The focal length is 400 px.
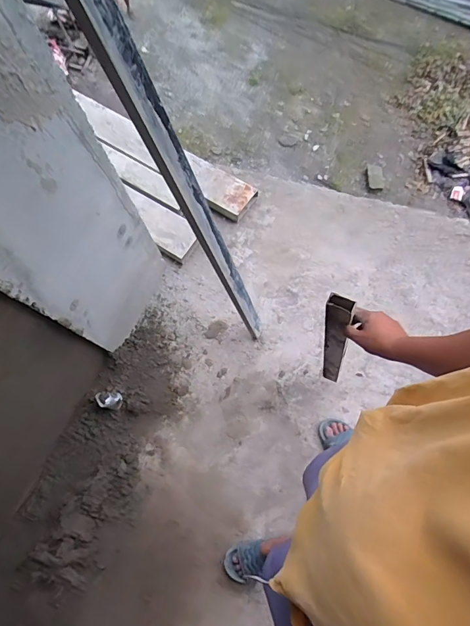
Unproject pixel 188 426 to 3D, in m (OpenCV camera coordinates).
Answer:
(-0.158, 0.386, 1.350)

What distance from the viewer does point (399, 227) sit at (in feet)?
4.884

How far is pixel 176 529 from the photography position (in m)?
1.274

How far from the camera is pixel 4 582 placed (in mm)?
1162

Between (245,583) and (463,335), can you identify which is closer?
(463,335)

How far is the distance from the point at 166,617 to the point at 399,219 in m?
1.544

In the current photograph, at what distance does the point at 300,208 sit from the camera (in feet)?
5.159

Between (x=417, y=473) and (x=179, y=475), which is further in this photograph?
(x=179, y=475)

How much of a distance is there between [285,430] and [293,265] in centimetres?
60.5

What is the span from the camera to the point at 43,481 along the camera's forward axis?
1.286 m

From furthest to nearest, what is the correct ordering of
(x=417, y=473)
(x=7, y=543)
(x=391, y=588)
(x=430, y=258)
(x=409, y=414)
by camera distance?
(x=430, y=258)
(x=7, y=543)
(x=409, y=414)
(x=417, y=473)
(x=391, y=588)

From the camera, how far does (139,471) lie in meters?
1.317

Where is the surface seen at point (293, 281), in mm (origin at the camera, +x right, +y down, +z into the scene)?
(222, -120, 1493)

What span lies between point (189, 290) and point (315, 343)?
0.505 metres

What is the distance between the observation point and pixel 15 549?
3.920ft

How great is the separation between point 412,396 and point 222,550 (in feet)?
3.419

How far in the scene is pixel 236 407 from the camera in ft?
4.485

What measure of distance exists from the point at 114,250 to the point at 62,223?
262mm

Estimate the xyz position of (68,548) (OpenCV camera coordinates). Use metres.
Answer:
(-0.514, 0.724, 1.221)

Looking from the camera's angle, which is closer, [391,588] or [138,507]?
[391,588]

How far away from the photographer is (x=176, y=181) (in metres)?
0.702

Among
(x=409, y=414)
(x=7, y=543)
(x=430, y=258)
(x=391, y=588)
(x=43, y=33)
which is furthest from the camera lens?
(x=430, y=258)

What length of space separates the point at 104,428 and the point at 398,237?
1.262m
